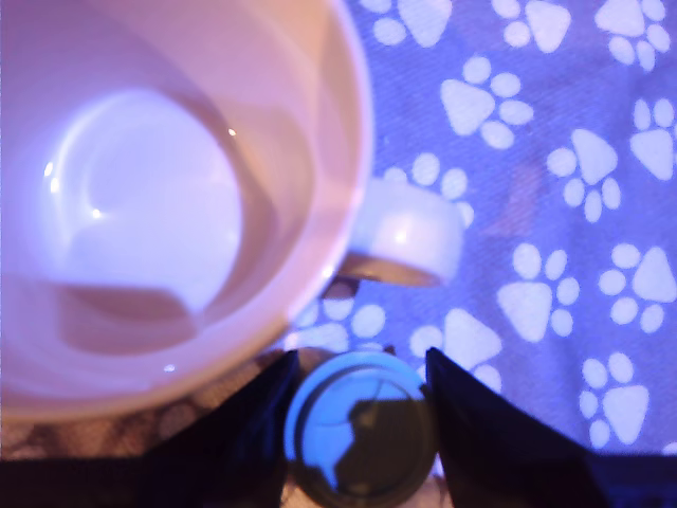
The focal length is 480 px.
distance from camera to the spot at (182,75) - 5 inches
camera range to the spot at (373,389) - 4 inches
the spot at (412,276) depth (from camera) - 4 inches
